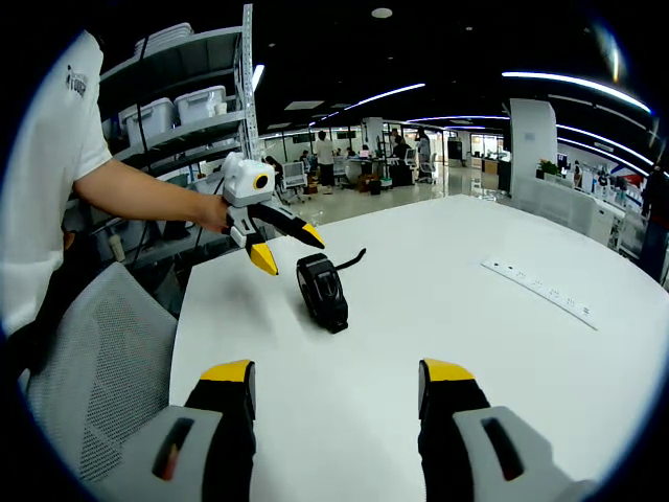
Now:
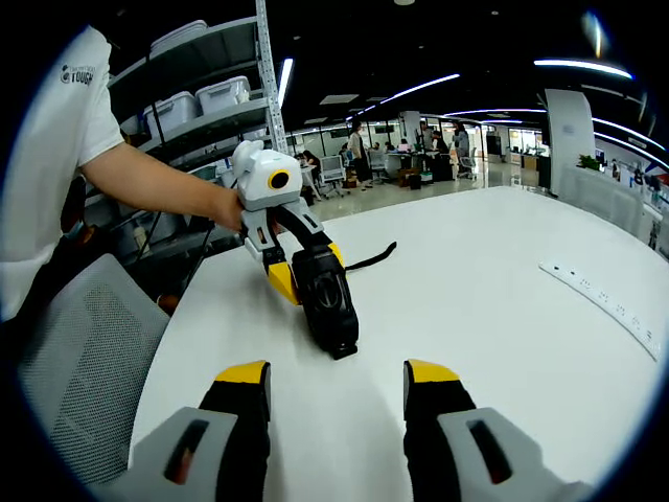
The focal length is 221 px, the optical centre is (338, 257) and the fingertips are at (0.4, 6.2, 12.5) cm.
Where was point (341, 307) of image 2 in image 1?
[337, 296]
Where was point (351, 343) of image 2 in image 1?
[343, 321]
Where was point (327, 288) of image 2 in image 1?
[329, 281]
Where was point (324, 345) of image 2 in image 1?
[323, 323]
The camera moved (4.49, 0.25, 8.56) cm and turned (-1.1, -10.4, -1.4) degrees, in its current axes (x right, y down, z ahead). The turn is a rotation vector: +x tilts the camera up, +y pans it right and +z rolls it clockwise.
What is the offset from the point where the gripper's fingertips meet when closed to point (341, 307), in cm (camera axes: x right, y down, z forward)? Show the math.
Same point in image 1: (337, 296)
Lens distortion: small
Without the rotation = (337, 296) rotated by (1.1, 10.4, 1.4) degrees = (377, 293)
Parallax in x = 377 - 341 = 36 px
Pixels from centre = 377 - 338 = 39 px
Depth = (focal length * move right - pixels from centre * move ahead) / parallax = (221 * 4.49 - 39 * 8.56) / 36 = (992.29 - 333.84) / 36 = 658.45 / 36 = 18.3 cm
Right of the camera = (x - centre x) * depth / focal length = (341 - 338) * 18.3 / 221 = 0.2 cm
Down from the camera = (y - centre y) * depth / focal length = (307 - 257) * 18.3 / 221 = 4.1 cm
From the fingertips = (right, down, depth) - fingertips = (0.2, 4.1, 18.3) - (0.4, 6.2, 12.5) = (-0.2, -2.1, 5.8) cm
Is that point where the fingertips would close? no
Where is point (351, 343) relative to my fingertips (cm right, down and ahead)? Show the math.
Same point in image 1: (343, 321)
Lens distortion: small
Without the rotation = (343, 321) rotated by (1.1, 10.4, 1.4) degrees = (382, 318)
Parallax in x = 382 - 351 = 31 px
Pixels from centre = 382 - 338 = 44 px
Depth = (focal length * move right - pixels from centre * move ahead) / parallax = (221 * 4.49 - 44 * 8.56) / 31 = (992.29 - 376.64) / 31 = 615.65 / 31 = 19.9 cm
Right of the camera ≈ 1.2 cm
Down from the camera ≈ 8.1 cm
From the fingertips = (right, down, depth) - fingertips = (1.2, 8.1, 19.9) - (0.4, 6.2, 12.5) = (0.8, 1.9, 7.4) cm
Is that point where the fingertips would close? no
